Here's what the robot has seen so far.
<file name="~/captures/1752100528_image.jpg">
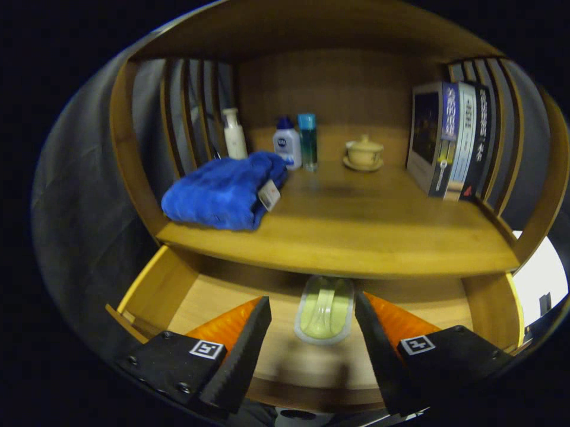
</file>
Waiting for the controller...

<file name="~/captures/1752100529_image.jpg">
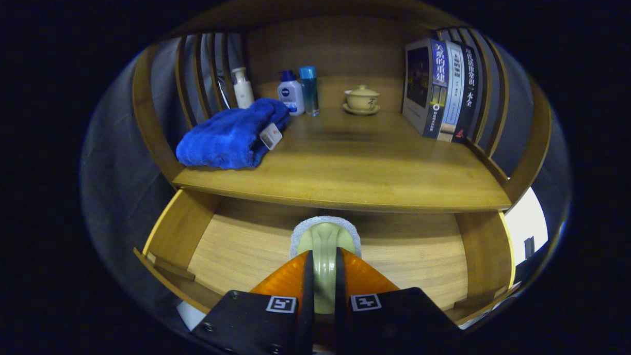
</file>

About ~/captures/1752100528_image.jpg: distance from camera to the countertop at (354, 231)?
22.3 centimetres
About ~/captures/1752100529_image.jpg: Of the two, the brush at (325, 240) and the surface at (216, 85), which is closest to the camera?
the brush at (325, 240)
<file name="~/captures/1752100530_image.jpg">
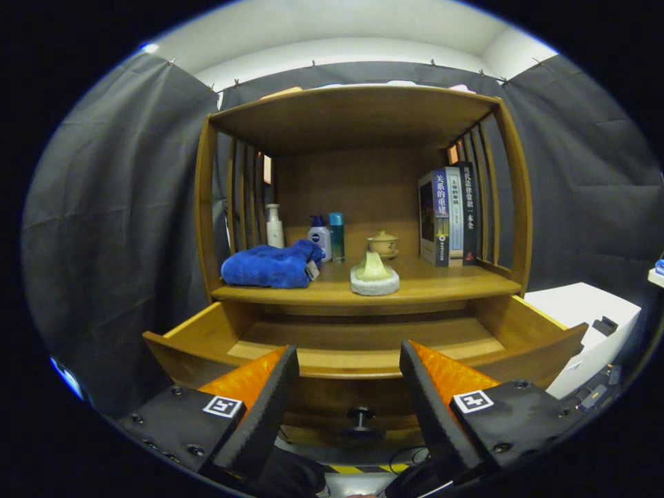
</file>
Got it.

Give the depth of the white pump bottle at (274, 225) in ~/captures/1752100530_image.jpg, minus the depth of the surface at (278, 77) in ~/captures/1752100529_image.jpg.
21.8 centimetres
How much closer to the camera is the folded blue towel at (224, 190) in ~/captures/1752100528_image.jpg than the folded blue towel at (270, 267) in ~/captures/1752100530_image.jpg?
13.0 centimetres
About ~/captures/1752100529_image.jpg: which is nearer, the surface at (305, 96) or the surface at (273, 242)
the surface at (273, 242)
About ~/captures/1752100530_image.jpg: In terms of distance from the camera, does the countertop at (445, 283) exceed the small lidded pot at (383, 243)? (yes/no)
no
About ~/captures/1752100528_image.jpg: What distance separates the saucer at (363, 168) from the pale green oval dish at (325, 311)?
32.3 centimetres
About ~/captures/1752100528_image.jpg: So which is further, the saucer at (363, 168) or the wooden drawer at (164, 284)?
the saucer
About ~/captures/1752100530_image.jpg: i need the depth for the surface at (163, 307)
77.0 centimetres
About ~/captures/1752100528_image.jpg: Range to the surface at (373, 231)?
21.8 centimetres
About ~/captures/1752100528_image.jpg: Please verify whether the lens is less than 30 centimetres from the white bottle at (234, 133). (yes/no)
no
